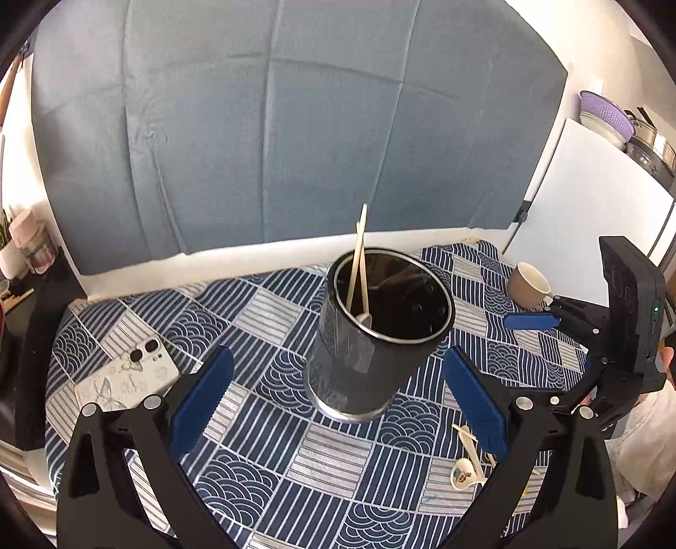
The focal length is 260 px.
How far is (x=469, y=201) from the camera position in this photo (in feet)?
1.885

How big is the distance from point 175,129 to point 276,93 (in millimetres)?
142

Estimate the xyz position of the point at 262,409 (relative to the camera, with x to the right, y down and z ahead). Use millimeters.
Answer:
(-82, 148, 251)

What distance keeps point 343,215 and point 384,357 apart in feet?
1.126

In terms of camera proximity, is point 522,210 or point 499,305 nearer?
point 499,305

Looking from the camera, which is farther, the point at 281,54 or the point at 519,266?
the point at 519,266

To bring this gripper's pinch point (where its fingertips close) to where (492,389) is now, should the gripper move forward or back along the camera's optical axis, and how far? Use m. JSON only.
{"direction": "back", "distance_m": 0.058}

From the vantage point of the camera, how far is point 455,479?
0.692 feet

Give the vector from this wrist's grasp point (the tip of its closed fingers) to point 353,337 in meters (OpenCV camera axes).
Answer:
(0.012, 0.008, 0.042)

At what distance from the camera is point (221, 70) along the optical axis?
223 millimetres

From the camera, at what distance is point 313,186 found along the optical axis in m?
0.404

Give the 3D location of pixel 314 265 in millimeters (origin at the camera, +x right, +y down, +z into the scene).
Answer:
(-38, -16, 444)

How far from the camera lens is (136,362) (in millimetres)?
237

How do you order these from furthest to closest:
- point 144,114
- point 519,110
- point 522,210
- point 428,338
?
point 522,210 > point 519,110 > point 144,114 > point 428,338

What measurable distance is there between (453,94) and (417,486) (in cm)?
59.3

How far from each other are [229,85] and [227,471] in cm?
44.2

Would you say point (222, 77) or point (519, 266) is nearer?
point (222, 77)

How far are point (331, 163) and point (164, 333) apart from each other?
13.84 inches

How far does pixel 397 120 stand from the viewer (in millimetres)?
363

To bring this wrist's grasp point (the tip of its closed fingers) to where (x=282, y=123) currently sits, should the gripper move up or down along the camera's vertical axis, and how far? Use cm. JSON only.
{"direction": "up", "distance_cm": 24.3}

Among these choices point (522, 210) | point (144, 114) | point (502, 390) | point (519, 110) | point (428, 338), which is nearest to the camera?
point (502, 390)

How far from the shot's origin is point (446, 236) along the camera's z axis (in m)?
0.606

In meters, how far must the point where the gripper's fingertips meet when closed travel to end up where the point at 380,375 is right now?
0.081

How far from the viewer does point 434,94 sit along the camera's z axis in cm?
34.5

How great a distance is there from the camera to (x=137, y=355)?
0.244m

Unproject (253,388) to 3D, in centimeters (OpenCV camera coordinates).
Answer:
(-9.6, 13.0, 26.7)

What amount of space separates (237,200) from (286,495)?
0.395 metres
